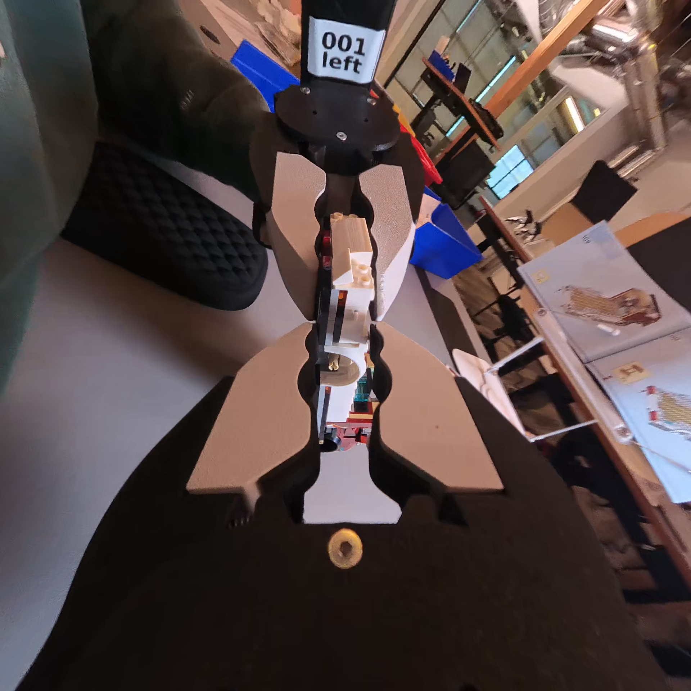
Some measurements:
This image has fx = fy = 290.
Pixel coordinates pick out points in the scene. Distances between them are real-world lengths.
the point at (0, 284) distance from the point at (60, 328):
1.3 in
depth separation the point at (259, 536) to the point at (425, 75):
123.6 in
camera range to the point at (314, 493):
9.1 in
the point at (60, 328) distance from viewpoint:
7.1 in
the point at (537, 229) range from camera:
90.0 in
the point at (644, 433) distance from lens:
14.2 in
